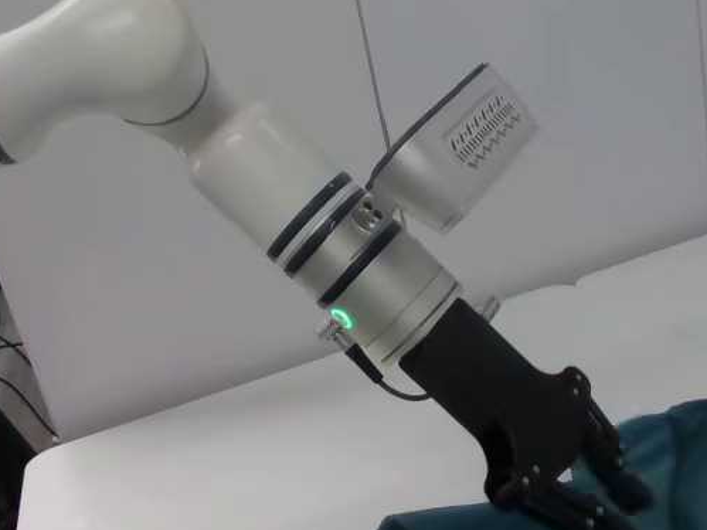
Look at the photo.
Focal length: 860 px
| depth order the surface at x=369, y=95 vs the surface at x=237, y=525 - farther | the surface at x=369, y=95 |
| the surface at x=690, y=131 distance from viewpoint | 94.6 centimeters |
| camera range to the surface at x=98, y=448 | 81.7 centimeters |
